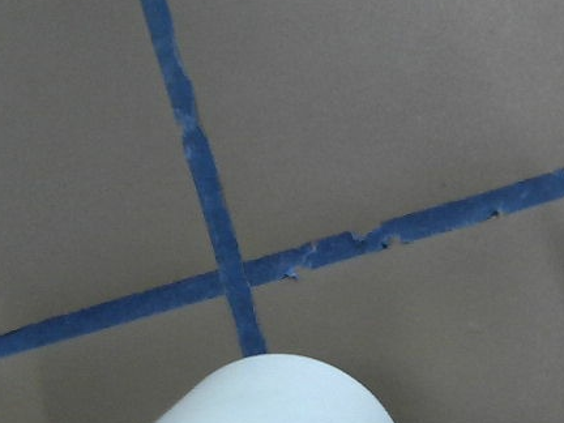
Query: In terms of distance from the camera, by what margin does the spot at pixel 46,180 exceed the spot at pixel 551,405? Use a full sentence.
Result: From the camera, the spot at pixel 46,180 is more distant than the spot at pixel 551,405 by 0.041m.
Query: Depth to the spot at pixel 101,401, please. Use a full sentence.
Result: The estimated depth of the spot at pixel 101,401 from the camera is 0.233m.
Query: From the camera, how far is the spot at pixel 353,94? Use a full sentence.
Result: From the lens, the spot at pixel 353,94 is about 0.220m away.
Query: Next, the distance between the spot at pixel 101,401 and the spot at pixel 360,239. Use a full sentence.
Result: The actual distance between the spot at pixel 101,401 and the spot at pixel 360,239 is close to 0.117m.
